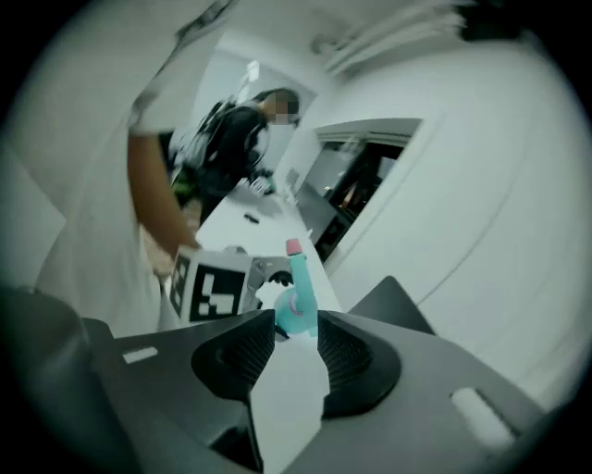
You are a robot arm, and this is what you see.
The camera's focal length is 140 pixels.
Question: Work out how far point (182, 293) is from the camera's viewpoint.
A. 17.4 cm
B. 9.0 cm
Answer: B.

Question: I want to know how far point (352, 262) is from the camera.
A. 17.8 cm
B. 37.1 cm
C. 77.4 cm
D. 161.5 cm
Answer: C.

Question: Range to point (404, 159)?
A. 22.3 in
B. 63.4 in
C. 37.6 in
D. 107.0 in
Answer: A.

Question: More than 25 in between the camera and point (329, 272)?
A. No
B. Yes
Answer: B.

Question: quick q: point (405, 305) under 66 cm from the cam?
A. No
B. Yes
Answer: B.

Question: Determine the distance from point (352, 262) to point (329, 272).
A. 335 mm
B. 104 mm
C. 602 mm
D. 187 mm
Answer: D.

